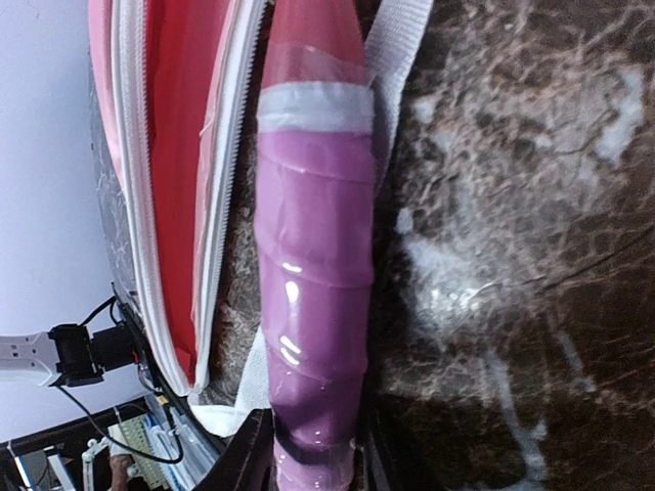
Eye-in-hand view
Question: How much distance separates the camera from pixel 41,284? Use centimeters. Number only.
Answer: 53.4

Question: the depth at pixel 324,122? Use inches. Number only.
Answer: 2.4

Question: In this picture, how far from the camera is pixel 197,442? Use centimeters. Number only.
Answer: 31.6

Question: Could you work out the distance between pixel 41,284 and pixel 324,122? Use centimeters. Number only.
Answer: 72.5

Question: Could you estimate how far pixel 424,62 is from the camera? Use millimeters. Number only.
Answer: 61

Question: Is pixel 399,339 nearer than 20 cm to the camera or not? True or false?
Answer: true

